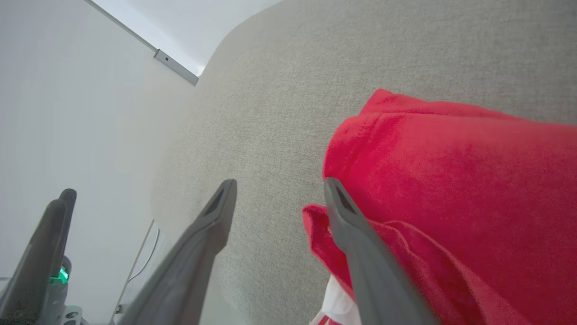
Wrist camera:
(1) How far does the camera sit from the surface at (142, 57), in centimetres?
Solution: Approximately 76.8 centimetres.
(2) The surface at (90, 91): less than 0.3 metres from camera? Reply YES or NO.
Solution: NO.
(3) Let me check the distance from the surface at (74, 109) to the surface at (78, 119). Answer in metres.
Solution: Approximately 0.034 metres.
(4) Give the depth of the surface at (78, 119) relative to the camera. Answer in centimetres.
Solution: Approximately 69.3 centimetres.
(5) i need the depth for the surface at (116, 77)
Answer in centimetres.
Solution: Approximately 73.2 centimetres.
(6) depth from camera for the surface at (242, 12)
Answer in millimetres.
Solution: Approximately 623 millimetres.
